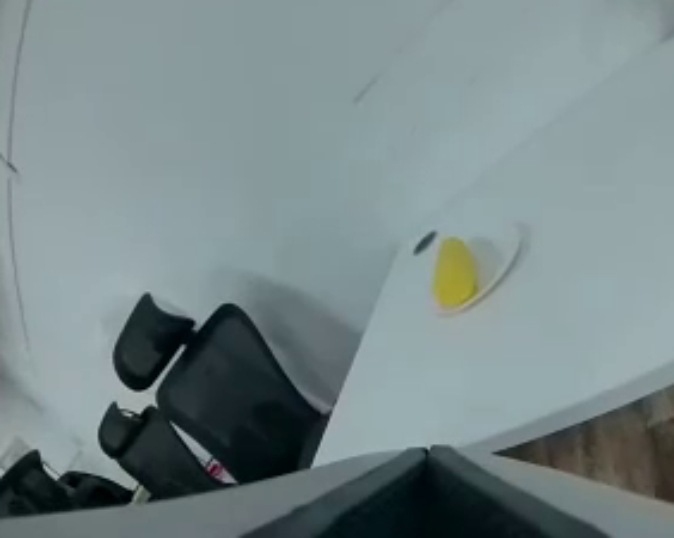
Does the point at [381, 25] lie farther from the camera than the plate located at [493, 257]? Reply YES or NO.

YES

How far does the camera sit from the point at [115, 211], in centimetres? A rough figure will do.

approx. 131 centimetres

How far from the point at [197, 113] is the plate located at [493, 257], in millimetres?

approx. 870 millimetres

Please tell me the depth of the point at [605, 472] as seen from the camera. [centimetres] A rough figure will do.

approx. 74 centimetres

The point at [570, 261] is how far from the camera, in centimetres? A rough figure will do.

approx. 30 centimetres

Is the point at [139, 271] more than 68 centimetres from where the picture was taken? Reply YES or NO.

YES

